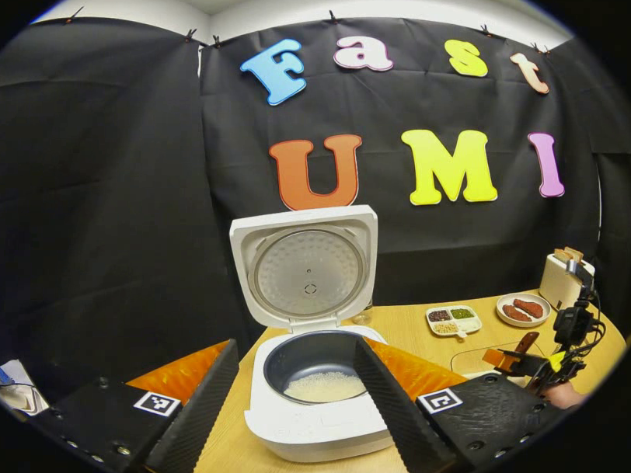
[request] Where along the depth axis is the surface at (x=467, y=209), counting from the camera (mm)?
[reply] 737 millimetres
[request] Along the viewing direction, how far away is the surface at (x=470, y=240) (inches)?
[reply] 29.4 inches
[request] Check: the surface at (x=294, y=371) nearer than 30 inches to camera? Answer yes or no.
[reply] yes
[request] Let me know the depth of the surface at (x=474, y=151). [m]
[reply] 0.698 metres
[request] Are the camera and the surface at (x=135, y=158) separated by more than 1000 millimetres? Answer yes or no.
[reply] no
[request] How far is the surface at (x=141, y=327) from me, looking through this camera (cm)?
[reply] 58.2 centimetres
